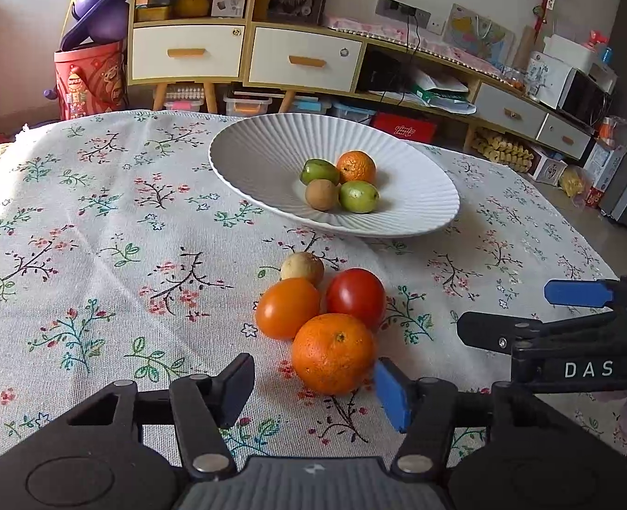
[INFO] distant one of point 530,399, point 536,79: Point 536,79.
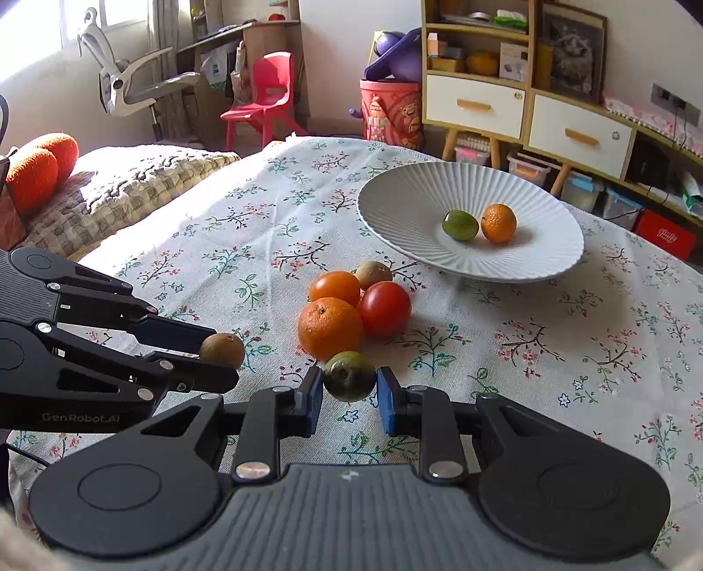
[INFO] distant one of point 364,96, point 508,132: Point 364,96.
